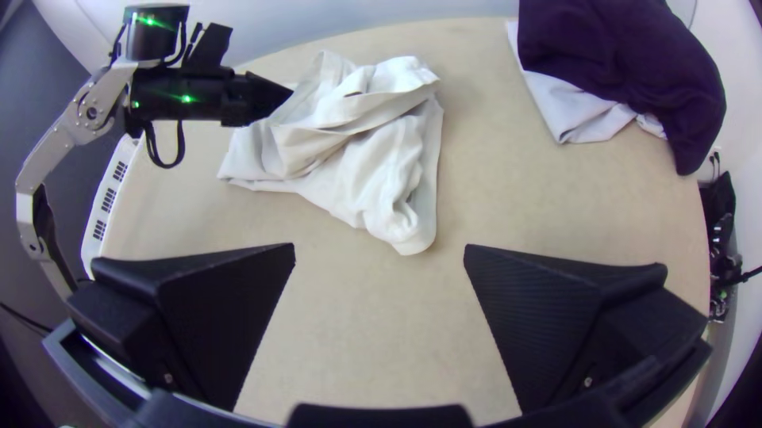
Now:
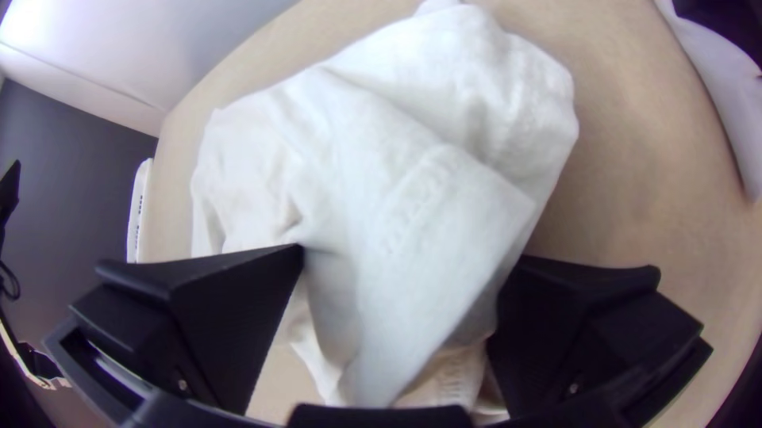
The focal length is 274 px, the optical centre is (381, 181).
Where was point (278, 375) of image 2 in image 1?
hidden
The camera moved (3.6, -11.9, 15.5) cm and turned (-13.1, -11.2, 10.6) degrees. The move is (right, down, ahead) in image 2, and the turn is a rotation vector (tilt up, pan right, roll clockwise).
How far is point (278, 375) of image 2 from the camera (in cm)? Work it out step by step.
Same point in image 1: hidden, so can't triangulate
Depth ≈ 14.3 cm
